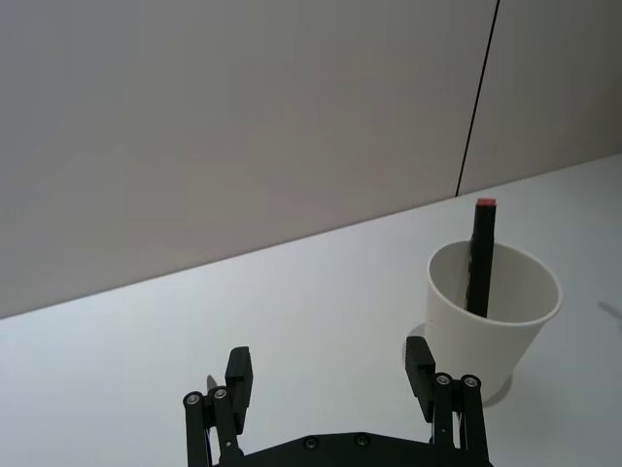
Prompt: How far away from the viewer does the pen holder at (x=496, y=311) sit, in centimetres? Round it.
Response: ~30 centimetres.

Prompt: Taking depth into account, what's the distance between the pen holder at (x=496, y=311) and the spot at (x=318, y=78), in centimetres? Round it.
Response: ~27 centimetres.

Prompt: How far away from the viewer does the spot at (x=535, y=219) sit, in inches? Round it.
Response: ~21 inches.

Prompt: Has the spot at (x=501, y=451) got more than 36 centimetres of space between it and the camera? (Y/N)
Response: N.

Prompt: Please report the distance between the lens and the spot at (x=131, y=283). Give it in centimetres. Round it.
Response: ~42 centimetres.

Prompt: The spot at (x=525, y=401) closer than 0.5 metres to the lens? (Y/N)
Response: Y.

